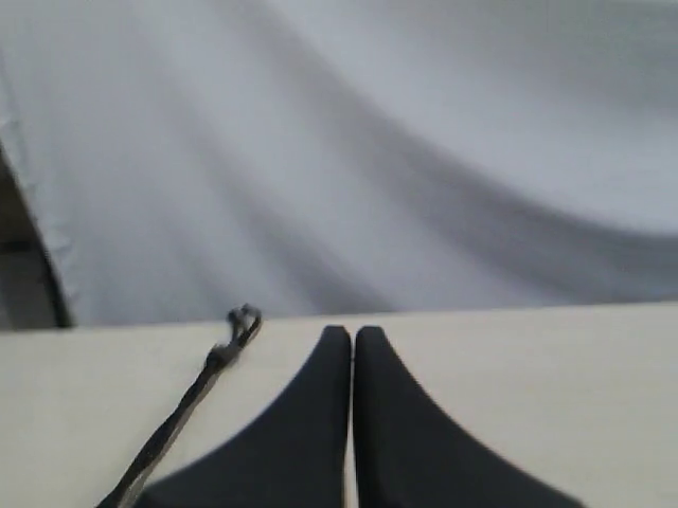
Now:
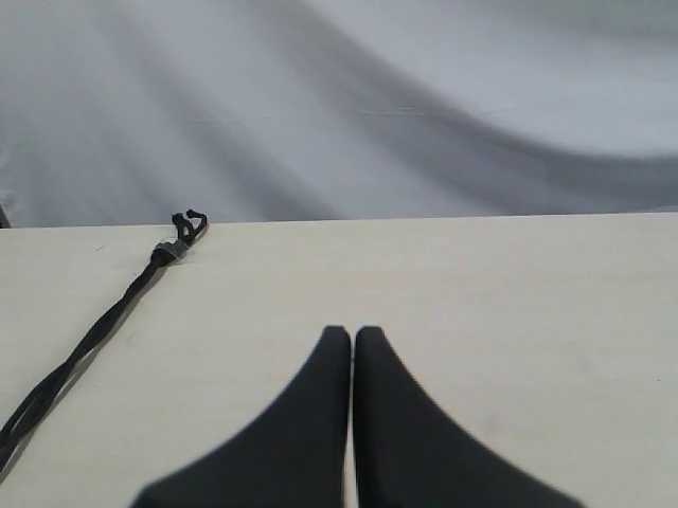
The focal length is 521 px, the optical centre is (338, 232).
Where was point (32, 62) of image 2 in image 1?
[102, 172]
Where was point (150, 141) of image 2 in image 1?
[208, 238]
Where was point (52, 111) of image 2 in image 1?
[119, 215]
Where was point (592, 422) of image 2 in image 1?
out of view
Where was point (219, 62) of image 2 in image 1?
[272, 163]
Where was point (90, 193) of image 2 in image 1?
[151, 289]
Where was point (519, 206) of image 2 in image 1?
[584, 293]
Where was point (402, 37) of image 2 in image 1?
[447, 131]
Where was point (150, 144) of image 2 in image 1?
[208, 241]
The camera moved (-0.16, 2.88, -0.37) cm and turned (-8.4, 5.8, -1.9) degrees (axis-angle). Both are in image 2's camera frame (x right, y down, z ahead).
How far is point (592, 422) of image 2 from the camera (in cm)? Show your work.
In image 1: out of view, so can't triangulate
Depth ≈ 37.3 cm
